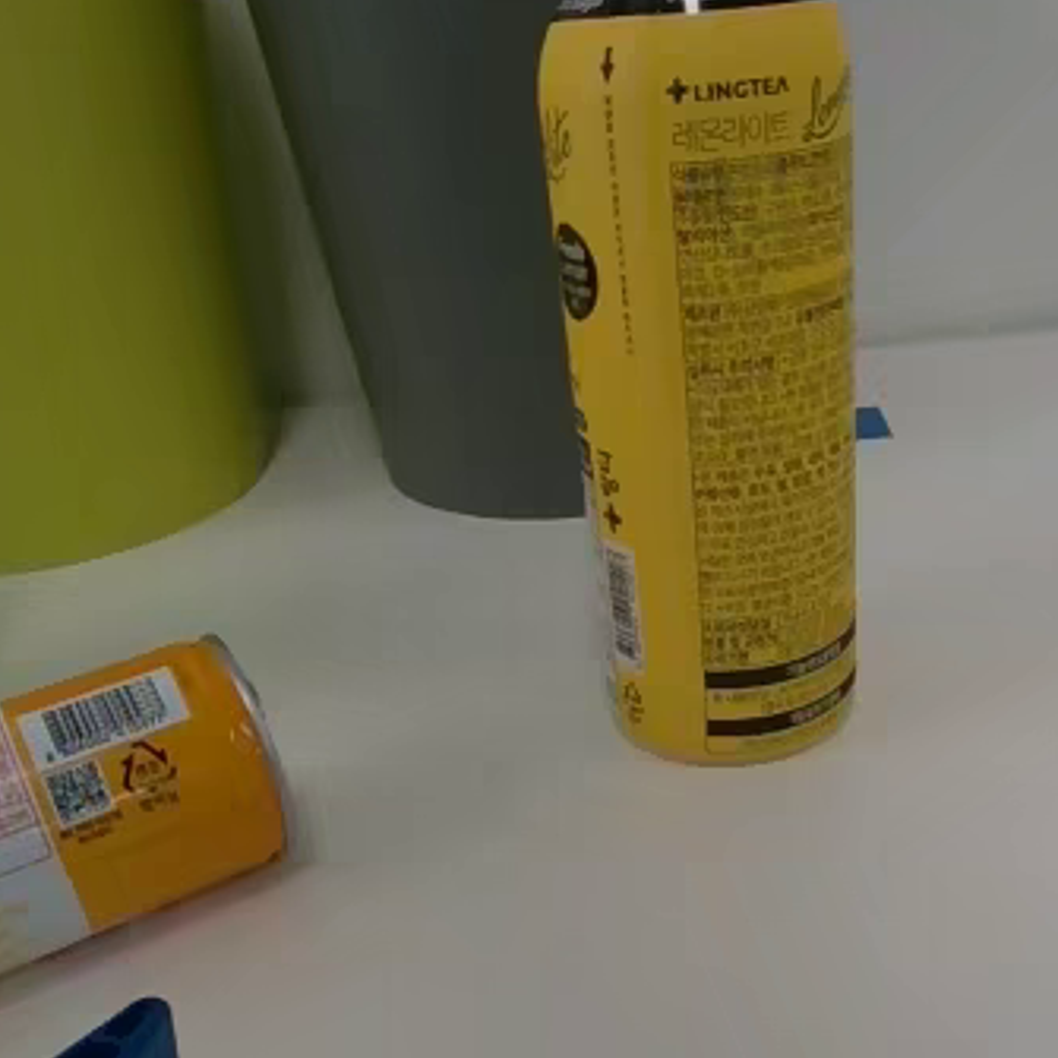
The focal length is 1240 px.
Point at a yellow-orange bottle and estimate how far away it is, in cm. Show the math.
Position in the image: (702, 285)
Endpoints: (553, 245), (850, 240)
Size in pixels = sqrt((850 - 553)**2 + (245 - 240)**2) = 297 px
Physical size ~ 6.0 cm
Distance = focal length * physical size / size in pixels = 1240 * 6.0 / 297 = 25.1 cm
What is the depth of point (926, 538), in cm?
40.1
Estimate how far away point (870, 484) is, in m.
0.442
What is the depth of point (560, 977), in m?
0.242
